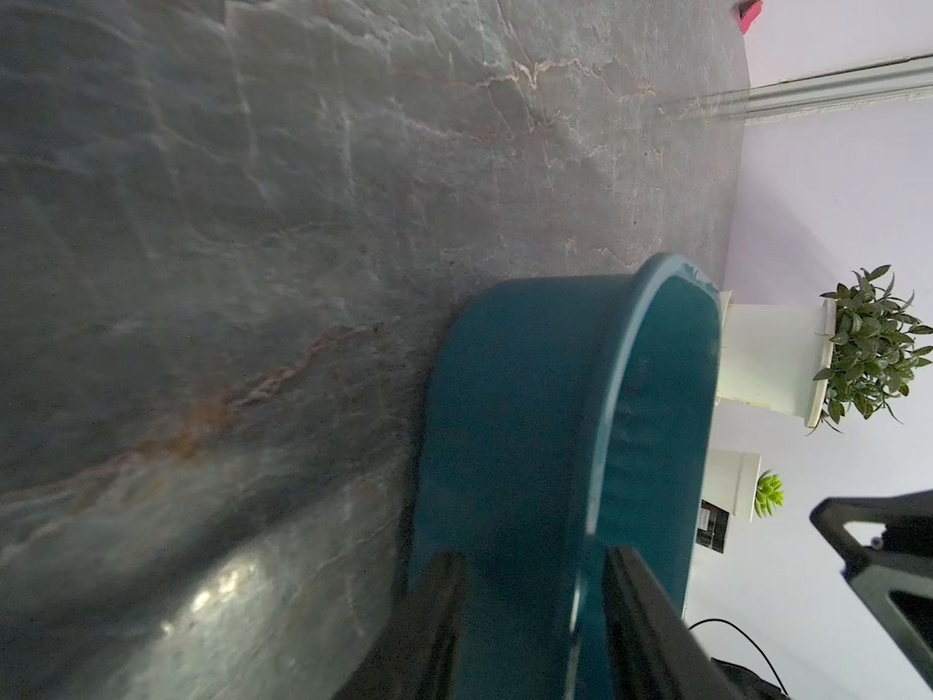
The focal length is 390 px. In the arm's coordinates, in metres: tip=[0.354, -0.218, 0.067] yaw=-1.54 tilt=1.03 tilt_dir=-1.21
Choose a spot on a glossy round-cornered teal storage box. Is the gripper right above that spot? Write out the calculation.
Glossy round-cornered teal storage box: pixel (576, 377)
Spot straight below the gripper: (526, 568)
Offset right in the picture: about 0.014 m
Offset up in the picture: about 0.043 m
Picture right, in the arm's axes = (cos(yaw), sin(yaw)) = (cos(-1.54), sin(-1.54)) = (0.031, -1.000)
Picture up, in the arm's axes = (-sin(yaw), cos(yaw)) = (1.000, 0.031)
Move = offset right * picture right + offset up * picture up = 0.014 * (0.031, -1.000) + 0.043 * (1.000, 0.031) = (0.043, -0.013) m
Goal = tip + move = (0.354, -0.218) + (0.043, -0.013) = (0.397, -0.231) m
Distance to move = sqrt(0.043^2 + (-0.013)^2) = 0.045 m
Lined up (within 0.02 m)? 0.045 >= 0.02, so no
